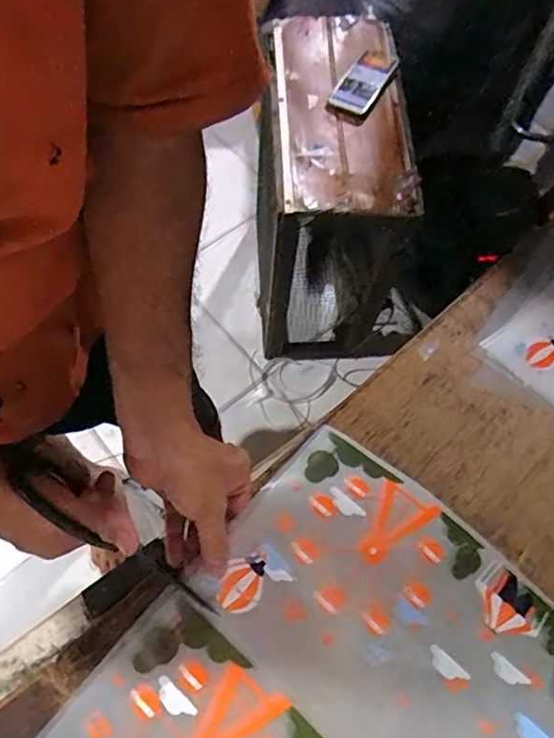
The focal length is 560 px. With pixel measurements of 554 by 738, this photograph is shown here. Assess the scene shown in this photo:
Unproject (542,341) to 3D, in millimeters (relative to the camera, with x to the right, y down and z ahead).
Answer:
(283, -30, 602)

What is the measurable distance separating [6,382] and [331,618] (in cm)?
32.1

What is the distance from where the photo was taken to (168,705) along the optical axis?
1.423ft

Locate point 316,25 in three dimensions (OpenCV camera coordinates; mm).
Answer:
(75, -656, 1070)

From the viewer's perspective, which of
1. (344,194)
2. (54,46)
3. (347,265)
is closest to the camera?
(54,46)

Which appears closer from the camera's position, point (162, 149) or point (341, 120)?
point (162, 149)

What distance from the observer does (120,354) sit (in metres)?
0.403

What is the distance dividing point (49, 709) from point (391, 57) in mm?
1114

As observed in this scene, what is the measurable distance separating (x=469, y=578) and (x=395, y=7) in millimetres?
1271

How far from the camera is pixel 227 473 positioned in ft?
1.420

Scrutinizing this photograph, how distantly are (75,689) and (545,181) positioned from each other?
1688 mm

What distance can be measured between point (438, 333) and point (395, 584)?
0.857ft

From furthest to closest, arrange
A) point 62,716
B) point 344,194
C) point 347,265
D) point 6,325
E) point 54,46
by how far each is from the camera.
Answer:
1. point 347,265
2. point 344,194
3. point 62,716
4. point 6,325
5. point 54,46

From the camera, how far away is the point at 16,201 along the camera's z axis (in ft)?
0.955

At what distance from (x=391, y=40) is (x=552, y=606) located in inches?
40.23

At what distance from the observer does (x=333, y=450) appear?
0.522m

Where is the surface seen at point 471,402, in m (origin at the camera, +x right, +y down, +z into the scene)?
(0.195, 0.033, 0.565)

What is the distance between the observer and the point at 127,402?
40.6 centimetres

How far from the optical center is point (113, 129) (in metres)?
0.364

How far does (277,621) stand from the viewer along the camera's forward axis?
45.7 centimetres

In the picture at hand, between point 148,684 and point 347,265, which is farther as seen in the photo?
point 347,265

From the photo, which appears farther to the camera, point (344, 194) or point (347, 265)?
point (347, 265)

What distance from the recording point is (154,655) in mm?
440
